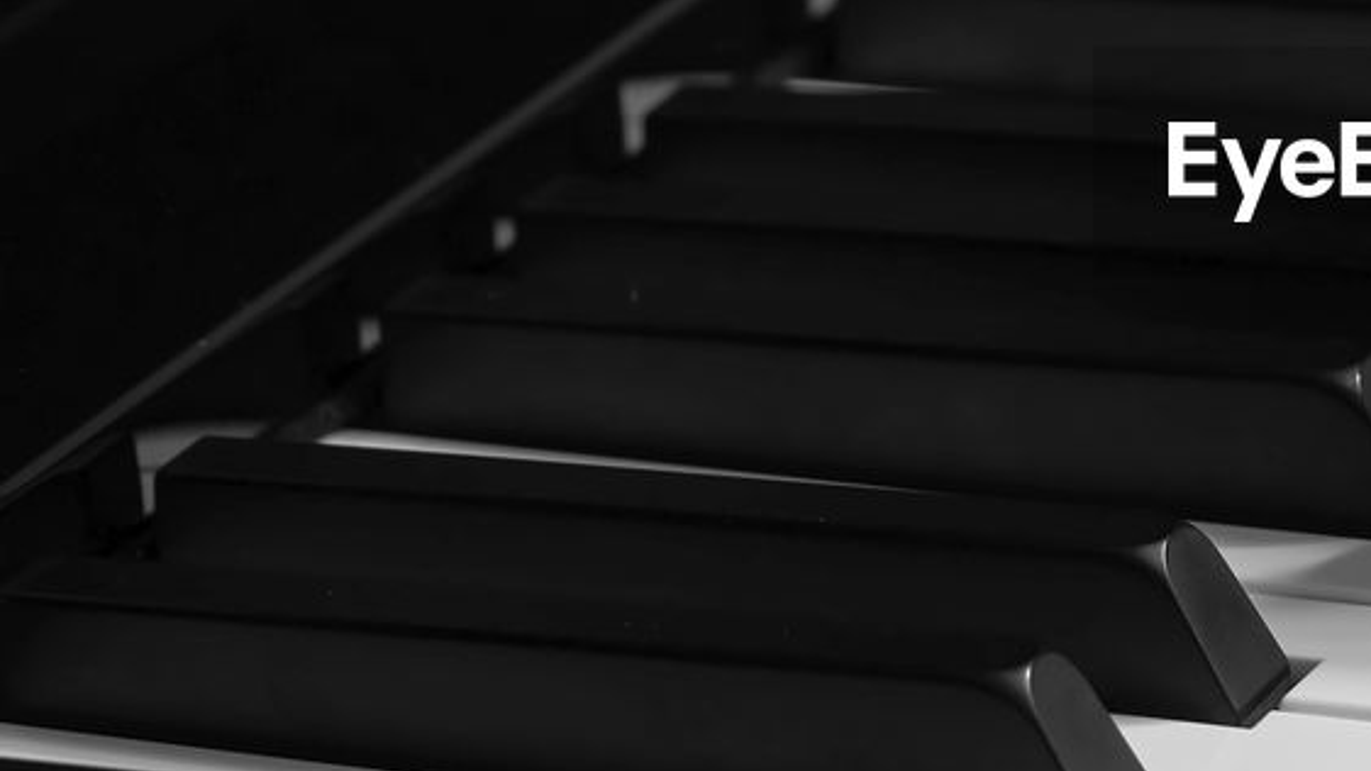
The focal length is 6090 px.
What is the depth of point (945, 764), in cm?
42.5
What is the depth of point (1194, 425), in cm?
46.9
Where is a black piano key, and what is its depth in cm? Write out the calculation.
Position in the image: (750, 555)
Endpoints: (159, 489), (1267, 630)
Size in pixels = √((1267 − 159)² + (630 − 489)²) = 1117 px
Actual size ≈ 8.2 cm
Depth = focal length × actual size / size in pixels = 6090 × 8.2 / 1117 = 44.7 cm
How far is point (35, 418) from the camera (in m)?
0.46
